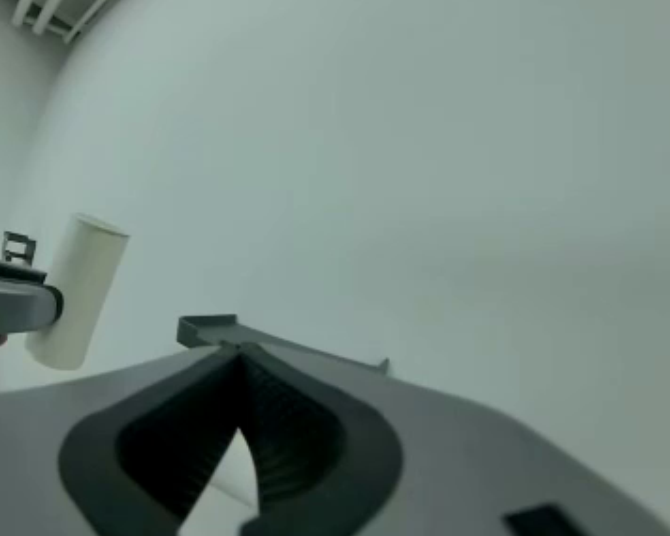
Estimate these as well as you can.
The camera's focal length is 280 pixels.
At which pixel can you see a tube, and how far away, in inches?
Answer: (81, 286), 5.1 inches
